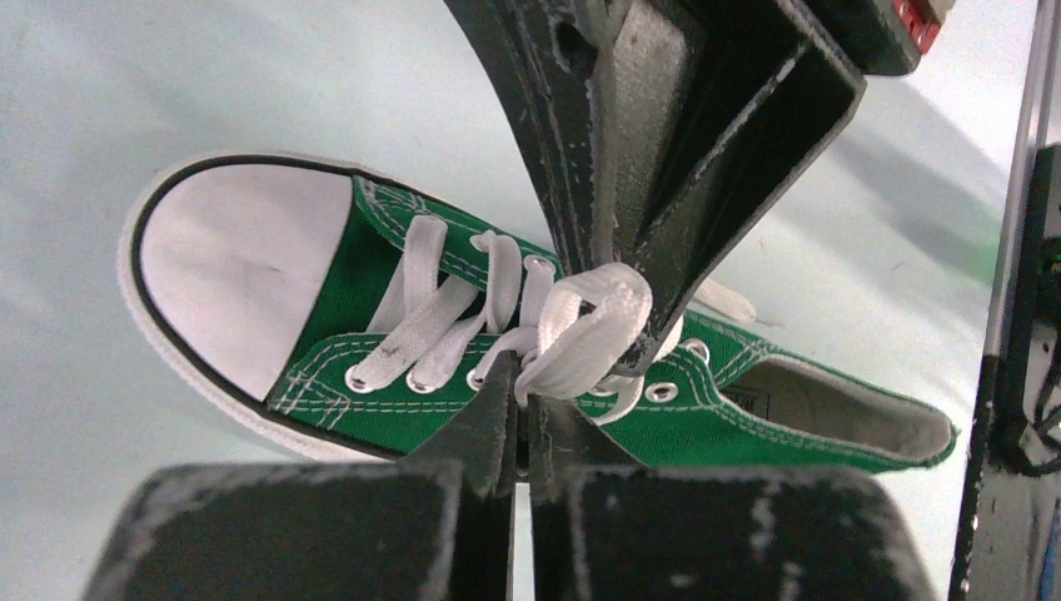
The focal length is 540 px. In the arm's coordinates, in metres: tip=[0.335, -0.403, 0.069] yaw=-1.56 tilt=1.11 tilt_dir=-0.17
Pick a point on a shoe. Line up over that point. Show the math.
Shoe: pixel (329, 297)
Going straight down, the gripper lands at: (525, 365)
Error right in the image ≈ -0.053 m
Error up in the image ≈ 0.019 m
Image right, in the arm's axes = (cos(yaw), sin(yaw)) = (cos(-1.56), sin(-1.56)) = (0.011, -1.000)
Image up, in the arm's axes = (-sin(yaw), cos(yaw)) = (1.000, 0.011)
Move = error right · image right + error up · image up = -0.053 · (0.011, -1.000) + 0.019 · (1.000, 0.011) = (0.018, 0.053) m
Target = tip + move = (0.335, -0.403) + (0.018, 0.053) = (0.353, -0.350) m
Length of the move = √(0.018² + 0.053²) = 0.056 m
Lined up to begin with (within 0.02 m)? 0.056 ≥ 0.02, so no
